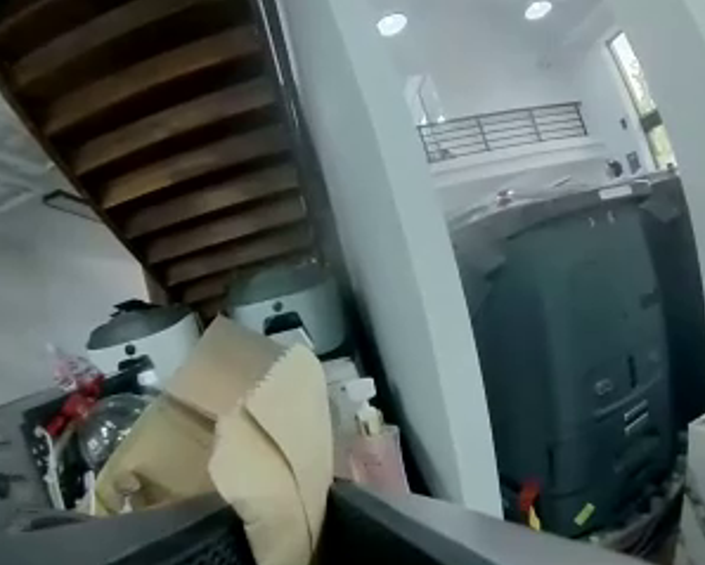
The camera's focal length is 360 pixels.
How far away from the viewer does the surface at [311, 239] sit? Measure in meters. 2.400 m from the camera.
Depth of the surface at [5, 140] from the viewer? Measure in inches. Depth: 64.3 in.
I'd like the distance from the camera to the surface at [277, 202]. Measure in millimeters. Maybe 2185 mm.
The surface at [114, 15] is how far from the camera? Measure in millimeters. The depth is 1120 mm.
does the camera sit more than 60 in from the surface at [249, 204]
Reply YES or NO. YES
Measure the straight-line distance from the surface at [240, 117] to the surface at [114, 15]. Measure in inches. About 29.3 in apart.
